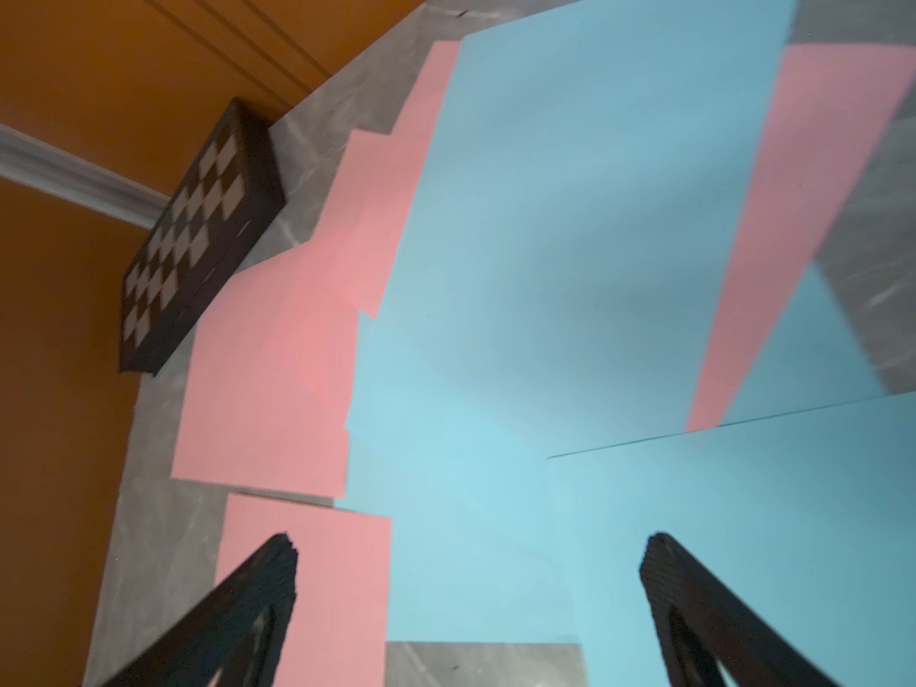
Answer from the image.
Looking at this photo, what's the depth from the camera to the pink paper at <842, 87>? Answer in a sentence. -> The camera sees the pink paper at <842, 87> at a depth of 6.4 in.
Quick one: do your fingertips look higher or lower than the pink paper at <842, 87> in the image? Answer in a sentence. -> In the image, the fingertips appear lower than the pink paper at <842, 87>.
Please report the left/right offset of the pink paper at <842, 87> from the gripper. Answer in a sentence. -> The left/right gap between the gripper fingers and the pink paper at <842, 87> measures 6.1 in to the right.
